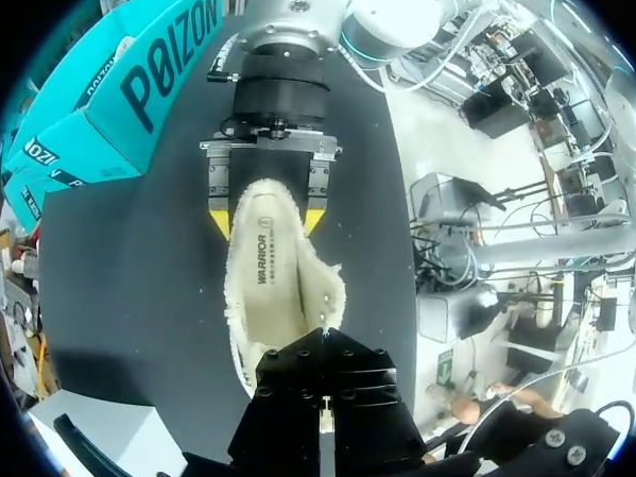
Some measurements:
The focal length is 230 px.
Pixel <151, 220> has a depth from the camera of 0.23 m.
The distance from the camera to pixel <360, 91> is 0.33 m.
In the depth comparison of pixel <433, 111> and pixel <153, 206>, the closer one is pixel <153, 206>.
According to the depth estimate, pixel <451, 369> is 1.13 m from the camera.
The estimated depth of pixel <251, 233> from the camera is 0.23 m.
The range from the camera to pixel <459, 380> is 1.13 m.
